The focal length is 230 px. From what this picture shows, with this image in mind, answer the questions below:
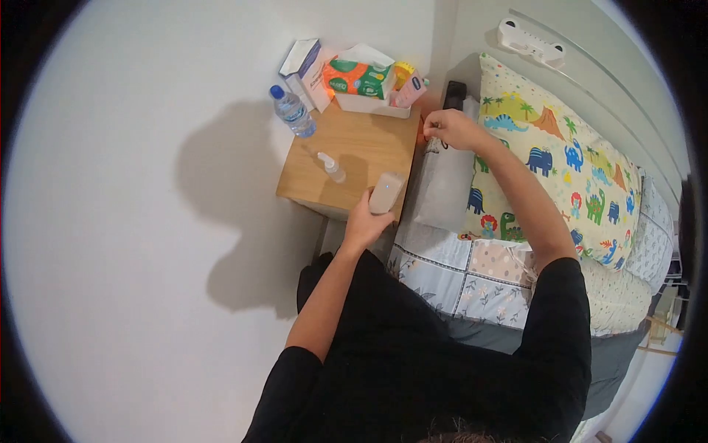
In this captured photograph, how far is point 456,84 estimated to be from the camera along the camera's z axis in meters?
0.476

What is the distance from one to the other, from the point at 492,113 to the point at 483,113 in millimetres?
26

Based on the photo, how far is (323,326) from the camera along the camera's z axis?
386 mm

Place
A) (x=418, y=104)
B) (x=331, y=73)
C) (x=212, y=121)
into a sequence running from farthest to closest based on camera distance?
(x=418, y=104), (x=331, y=73), (x=212, y=121)

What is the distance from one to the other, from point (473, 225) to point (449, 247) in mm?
174

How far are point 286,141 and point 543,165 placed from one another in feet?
2.315

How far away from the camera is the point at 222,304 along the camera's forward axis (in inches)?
20.41

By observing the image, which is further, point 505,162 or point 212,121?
point 212,121

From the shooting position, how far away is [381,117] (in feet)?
2.152

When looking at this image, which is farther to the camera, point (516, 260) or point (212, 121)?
point (516, 260)

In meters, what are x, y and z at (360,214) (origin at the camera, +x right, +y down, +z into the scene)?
(0.021, -0.037, 0.468)

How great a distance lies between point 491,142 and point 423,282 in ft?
1.414

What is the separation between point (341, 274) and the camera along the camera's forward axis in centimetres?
42.1

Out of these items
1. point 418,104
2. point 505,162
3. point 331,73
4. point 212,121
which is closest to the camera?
point 505,162

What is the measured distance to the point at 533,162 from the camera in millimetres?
306

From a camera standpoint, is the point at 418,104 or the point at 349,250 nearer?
the point at 349,250

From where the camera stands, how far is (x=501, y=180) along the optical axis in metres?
0.334

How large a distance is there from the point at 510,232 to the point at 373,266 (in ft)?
1.384

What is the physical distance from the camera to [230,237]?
52.5 cm

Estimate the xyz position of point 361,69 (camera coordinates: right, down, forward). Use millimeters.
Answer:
(28, -437, 495)

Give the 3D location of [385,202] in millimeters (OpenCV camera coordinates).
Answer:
(72, -61, 461)

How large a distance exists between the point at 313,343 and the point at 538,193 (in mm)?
472

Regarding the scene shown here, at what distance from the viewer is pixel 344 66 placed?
1.621 feet
